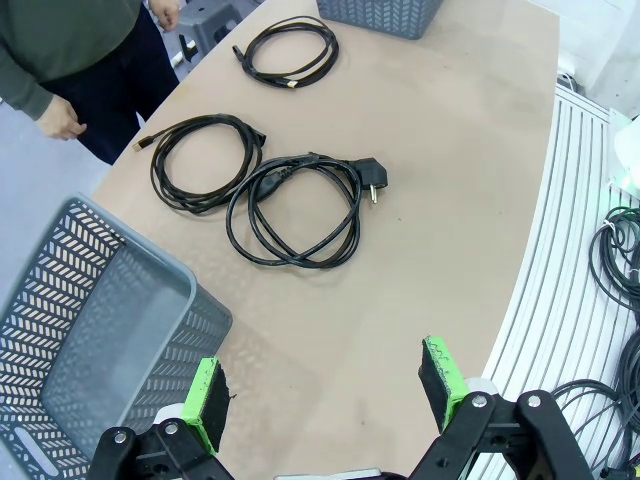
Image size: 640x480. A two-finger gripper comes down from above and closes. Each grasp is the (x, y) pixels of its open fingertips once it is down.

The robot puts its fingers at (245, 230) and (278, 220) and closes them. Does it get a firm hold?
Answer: Yes

